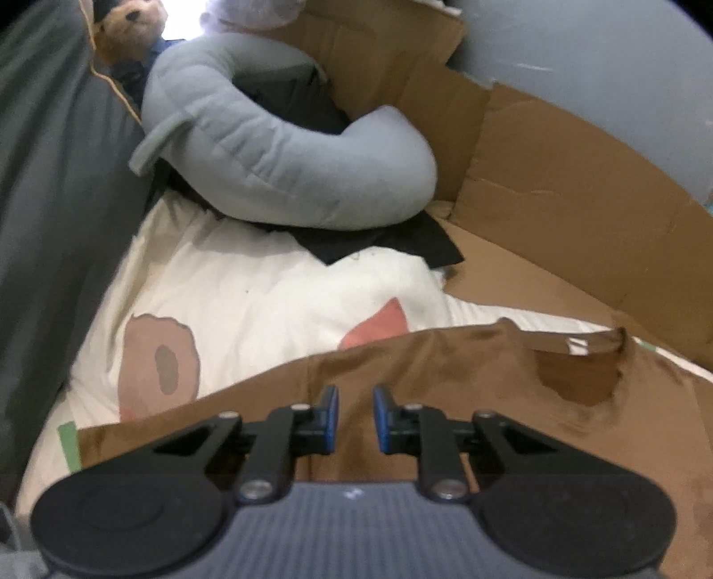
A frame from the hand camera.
How far does the camera sit from the spot at (254, 229)?
a: 51.3 centimetres
b: 14.6 centimetres
c: 27.4 centimetres
d: 7.8 centimetres
c
Estimate the camera's range to the spot at (209, 180).
a: 9.5 centimetres
b: 20.4 centimetres
c: 4.4 centimetres
b
what is distance of the spot at (473, 180) to the camera
a: 38.8 centimetres
b: 76.2 centimetres
a
